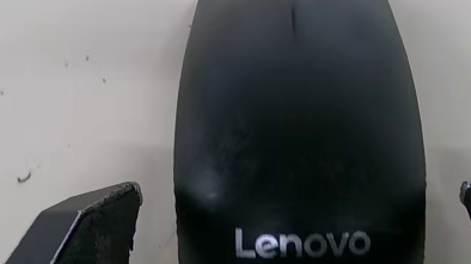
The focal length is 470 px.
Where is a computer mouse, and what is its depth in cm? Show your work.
Location: (300, 148)
Endpoints: (173, 175), (424, 175)
Size in pixels = 424 − 173 = 251 px
Actual size ≈ 5.2 cm
Depth = focal length × actual size ÷ size in pixels = 470 × 5.2 ÷ 251 = 9.7 cm
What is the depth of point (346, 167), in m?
0.089
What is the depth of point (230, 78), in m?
0.105
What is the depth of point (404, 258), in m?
0.088
